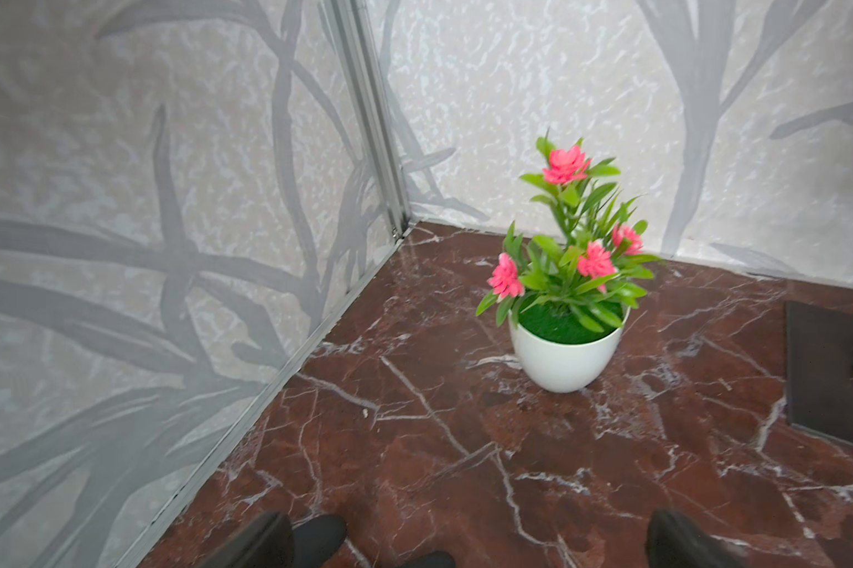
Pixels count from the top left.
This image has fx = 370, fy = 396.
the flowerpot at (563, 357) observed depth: 10.9 in
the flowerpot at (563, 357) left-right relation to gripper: Right
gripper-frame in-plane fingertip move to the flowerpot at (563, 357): Right by 2.8 in, down by 2.4 in
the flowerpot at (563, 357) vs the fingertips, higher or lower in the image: Higher
